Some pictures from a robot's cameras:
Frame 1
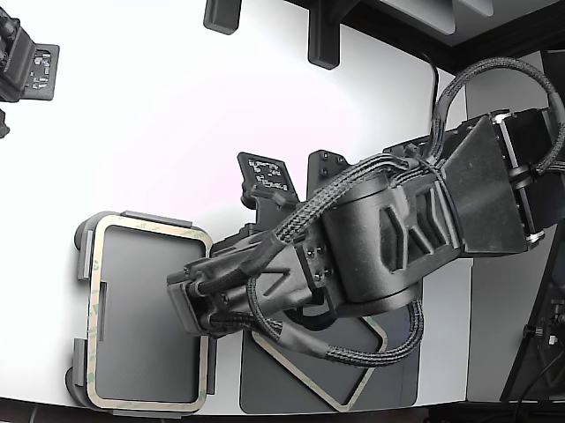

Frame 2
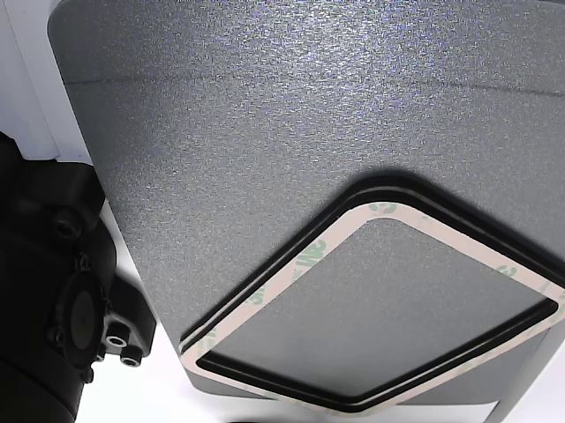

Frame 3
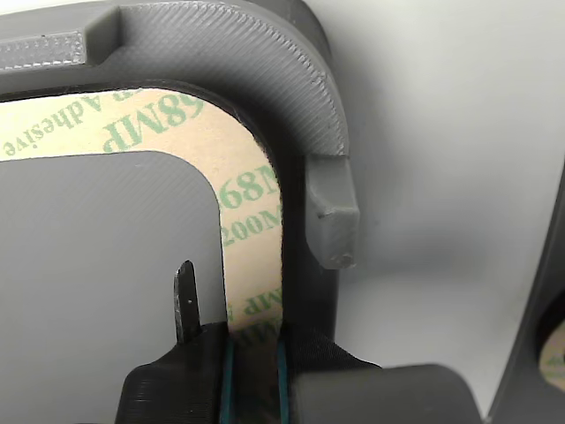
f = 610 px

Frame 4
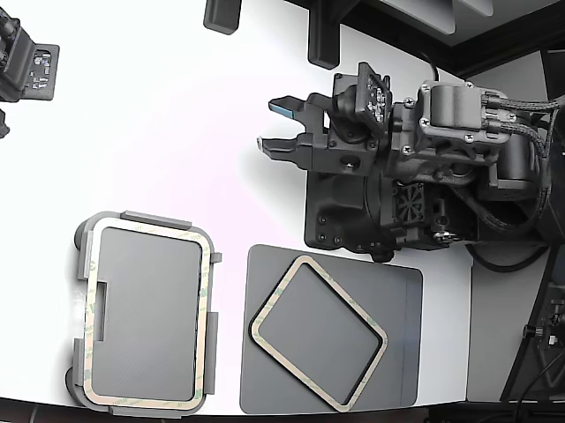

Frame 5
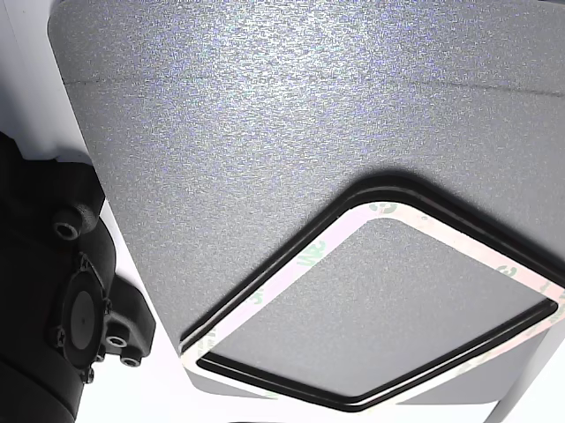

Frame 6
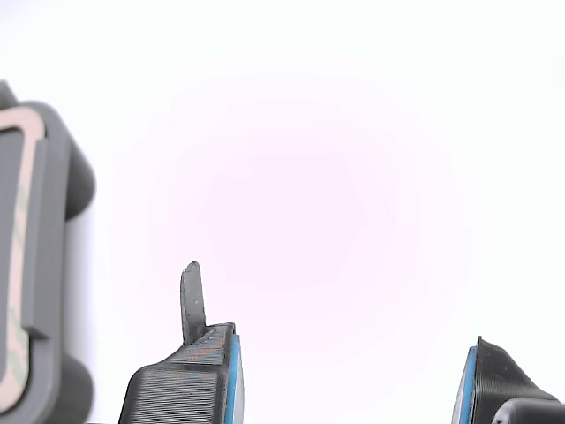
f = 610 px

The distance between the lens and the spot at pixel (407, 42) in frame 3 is 0.16 metres.
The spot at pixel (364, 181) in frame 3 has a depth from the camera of 0.18 metres.
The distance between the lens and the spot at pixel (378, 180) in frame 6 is 0.32 metres.
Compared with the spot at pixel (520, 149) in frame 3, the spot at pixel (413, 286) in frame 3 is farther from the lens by 0.03 metres.
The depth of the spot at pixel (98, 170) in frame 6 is 0.33 metres.
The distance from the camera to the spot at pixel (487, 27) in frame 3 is 0.16 metres.
